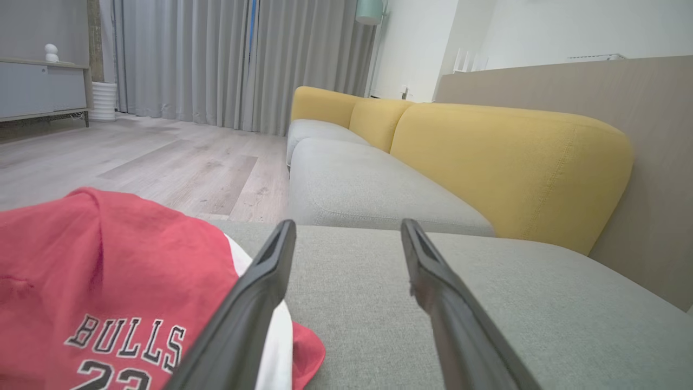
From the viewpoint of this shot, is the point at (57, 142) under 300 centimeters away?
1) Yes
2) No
1) Yes
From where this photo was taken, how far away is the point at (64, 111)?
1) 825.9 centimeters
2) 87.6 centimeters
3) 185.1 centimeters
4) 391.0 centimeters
3) 185.1 centimeters
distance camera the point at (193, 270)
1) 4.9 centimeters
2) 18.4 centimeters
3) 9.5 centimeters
2) 18.4 centimeters
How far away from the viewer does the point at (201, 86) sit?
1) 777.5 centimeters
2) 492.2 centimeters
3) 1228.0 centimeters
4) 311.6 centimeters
4) 311.6 centimeters
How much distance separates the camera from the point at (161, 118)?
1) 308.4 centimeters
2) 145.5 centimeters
1) 308.4 centimeters
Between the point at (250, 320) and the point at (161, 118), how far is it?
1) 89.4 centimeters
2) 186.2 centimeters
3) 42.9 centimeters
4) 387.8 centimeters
4) 387.8 centimeters
